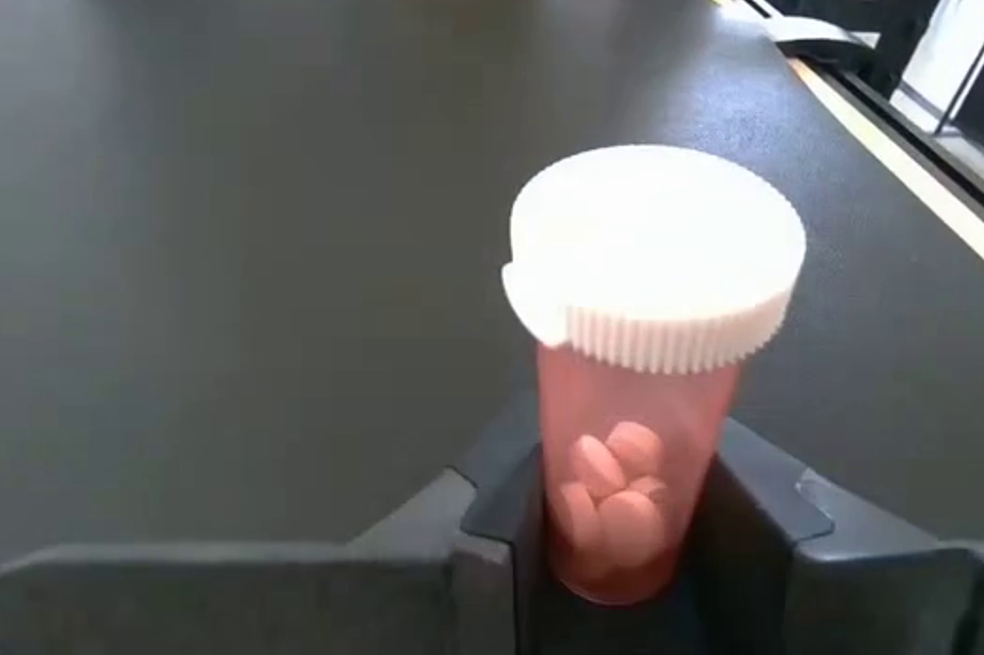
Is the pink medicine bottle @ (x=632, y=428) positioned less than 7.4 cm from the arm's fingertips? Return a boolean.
True
